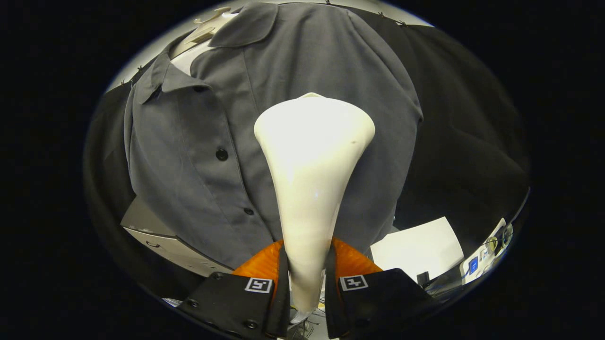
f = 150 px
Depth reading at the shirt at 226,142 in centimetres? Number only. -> 14.7
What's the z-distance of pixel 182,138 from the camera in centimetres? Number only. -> 13.2
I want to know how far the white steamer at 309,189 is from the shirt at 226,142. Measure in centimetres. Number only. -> 11.2
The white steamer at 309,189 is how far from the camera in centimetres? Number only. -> 10.0
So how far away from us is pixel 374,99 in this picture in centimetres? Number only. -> 12.1
